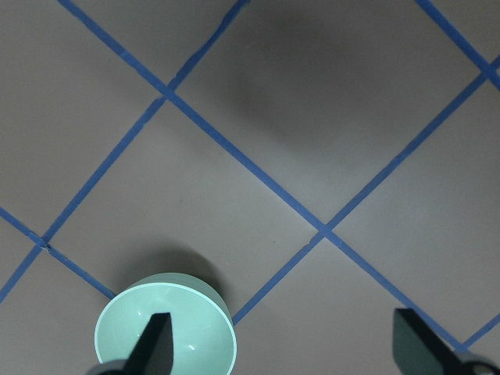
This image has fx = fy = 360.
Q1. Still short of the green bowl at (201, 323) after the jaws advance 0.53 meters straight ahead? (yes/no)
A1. No.

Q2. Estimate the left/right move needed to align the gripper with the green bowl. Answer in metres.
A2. 0.074 meters to the left.

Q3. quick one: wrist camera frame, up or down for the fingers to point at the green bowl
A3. Down.

